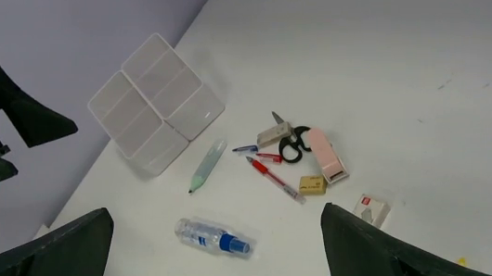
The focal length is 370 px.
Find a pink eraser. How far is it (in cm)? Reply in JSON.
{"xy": [333, 169], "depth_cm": 43.6}
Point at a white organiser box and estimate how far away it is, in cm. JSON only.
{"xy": [183, 100], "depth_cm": 66.8}
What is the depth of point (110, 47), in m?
0.83
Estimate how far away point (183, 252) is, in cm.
55.2
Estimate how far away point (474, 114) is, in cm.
39.4
